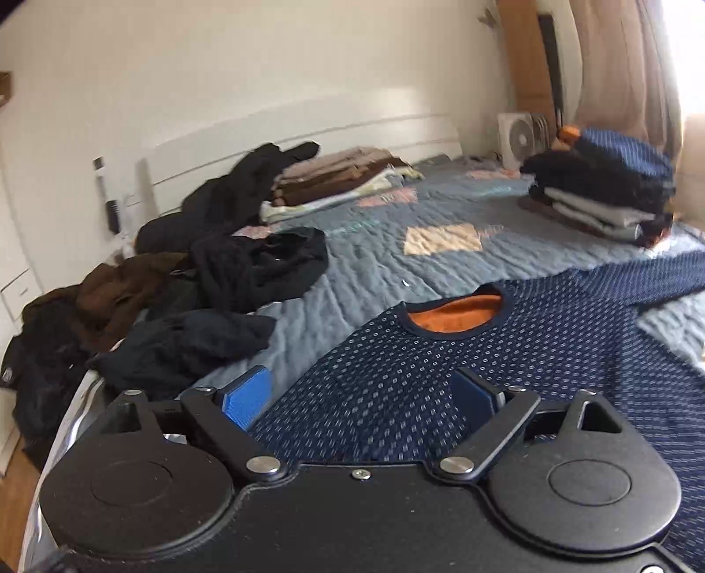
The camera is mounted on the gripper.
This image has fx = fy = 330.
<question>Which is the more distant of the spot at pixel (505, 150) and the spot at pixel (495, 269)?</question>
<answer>spot at pixel (505, 150)</answer>
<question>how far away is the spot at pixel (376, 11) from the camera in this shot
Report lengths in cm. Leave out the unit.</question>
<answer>137</answer>
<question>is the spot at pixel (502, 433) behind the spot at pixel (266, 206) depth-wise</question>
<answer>no</answer>
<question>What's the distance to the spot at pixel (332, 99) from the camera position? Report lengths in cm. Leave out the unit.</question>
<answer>150</answer>
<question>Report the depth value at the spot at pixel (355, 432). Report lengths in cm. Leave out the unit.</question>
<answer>31</answer>
